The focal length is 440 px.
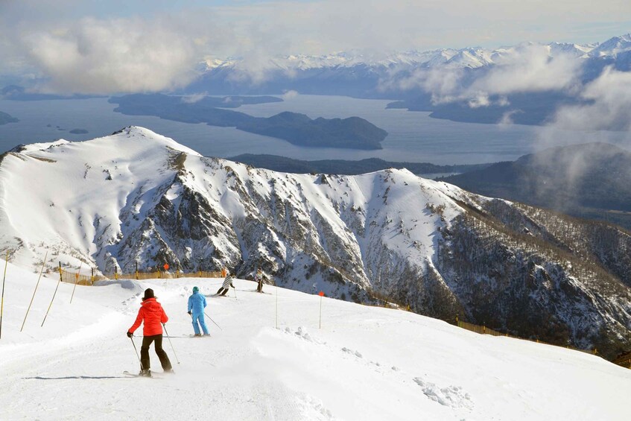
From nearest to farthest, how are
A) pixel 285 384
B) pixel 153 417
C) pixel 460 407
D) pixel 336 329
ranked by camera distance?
1. pixel 153 417
2. pixel 285 384
3. pixel 460 407
4. pixel 336 329

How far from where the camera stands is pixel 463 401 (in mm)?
15828

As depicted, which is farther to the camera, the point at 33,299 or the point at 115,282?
the point at 115,282

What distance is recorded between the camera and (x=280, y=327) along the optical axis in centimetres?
1956

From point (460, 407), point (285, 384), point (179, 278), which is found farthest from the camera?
point (179, 278)

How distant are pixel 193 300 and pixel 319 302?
1527cm

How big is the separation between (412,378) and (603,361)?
26247mm

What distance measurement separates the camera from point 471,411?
602 inches

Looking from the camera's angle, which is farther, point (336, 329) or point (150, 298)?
point (336, 329)

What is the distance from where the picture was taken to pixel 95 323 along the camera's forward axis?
60.6 feet

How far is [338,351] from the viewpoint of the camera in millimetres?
17328

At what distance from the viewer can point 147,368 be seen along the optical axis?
38.7 ft

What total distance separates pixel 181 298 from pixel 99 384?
52.5 feet

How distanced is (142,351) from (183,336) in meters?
5.34

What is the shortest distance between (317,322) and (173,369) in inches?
469

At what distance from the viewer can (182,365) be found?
12938 millimetres

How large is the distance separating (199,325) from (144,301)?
20.7ft

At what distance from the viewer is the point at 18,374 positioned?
1160 cm

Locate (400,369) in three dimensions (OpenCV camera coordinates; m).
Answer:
(3.35, 6.28, 17.50)

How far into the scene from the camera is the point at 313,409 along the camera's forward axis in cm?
1010

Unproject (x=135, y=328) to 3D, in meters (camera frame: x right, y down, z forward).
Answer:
(-4.85, 3.19, 11.96)

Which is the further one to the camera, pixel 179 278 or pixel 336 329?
pixel 179 278

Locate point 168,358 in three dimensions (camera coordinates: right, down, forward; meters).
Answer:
(-4.22, 4.27, 12.79)
